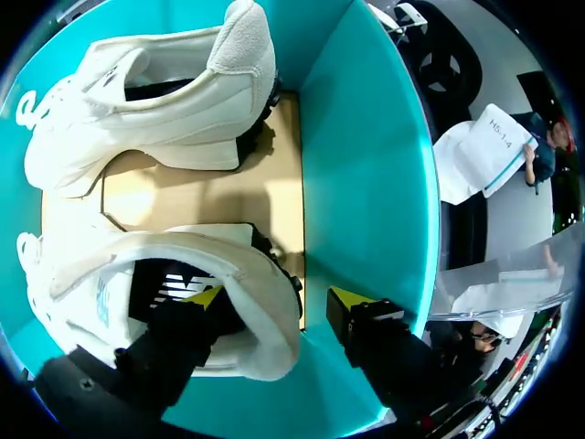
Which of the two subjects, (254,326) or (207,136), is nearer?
(254,326)

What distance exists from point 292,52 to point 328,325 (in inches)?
9.22

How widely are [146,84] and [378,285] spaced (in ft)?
0.750

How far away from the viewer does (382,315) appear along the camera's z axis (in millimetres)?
68

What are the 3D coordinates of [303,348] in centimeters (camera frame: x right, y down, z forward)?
(1.8, 12.3, 15.1)

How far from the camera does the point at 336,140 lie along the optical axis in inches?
4.88

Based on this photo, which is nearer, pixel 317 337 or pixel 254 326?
pixel 254 326

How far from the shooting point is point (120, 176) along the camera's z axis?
0.137 m

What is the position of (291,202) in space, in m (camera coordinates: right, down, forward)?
(0.006, -0.014, 0.183)

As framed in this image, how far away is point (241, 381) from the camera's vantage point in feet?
0.341

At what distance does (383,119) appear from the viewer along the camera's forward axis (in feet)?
0.258

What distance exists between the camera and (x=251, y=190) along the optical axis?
0.567 feet

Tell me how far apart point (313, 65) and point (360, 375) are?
25.7 cm

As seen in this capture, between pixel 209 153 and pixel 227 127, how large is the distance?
0.033m

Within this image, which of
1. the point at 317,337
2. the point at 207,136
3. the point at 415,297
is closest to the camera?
the point at 415,297

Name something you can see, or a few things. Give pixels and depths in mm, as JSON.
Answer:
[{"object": "box wall", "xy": [366, 165], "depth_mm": 97}]

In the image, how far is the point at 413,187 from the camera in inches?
2.63

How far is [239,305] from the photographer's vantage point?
2.89 inches
